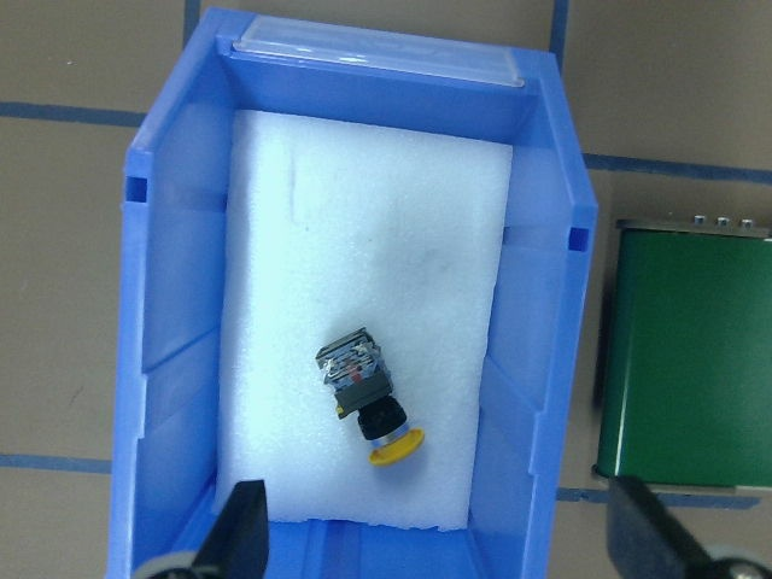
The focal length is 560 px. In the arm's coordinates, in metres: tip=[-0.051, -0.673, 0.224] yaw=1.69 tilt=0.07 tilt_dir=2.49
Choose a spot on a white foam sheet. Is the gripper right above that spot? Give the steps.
White foam sheet: pixel (368, 226)
Where the gripper would land: (396, 362)
Error right in the picture ≈ -0.015 m
Error up in the picture ≈ 0.086 m
Picture right, in the arm's axes = (cos(yaw), sin(yaw)) = (cos(1.69), sin(1.69)) = (-0.119, 0.993)
Picture up, in the arm's axes = (-sin(yaw), cos(yaw)) = (-0.993, -0.119)
Move = error right * picture right + error up * picture up = -0.015 * (-0.119, 0.993) + 0.086 * (-0.993, -0.119) = (-0.084, -0.025) m
Target = tip + move = (-0.051, -0.673) + (-0.084, -0.025) = (-0.135, -0.698) m
Length of the move = sqrt((-0.084)^2 + (-0.025)^2) = 0.088 m
Lined up (within 0.02 m)? 0.088 >= 0.02, so no
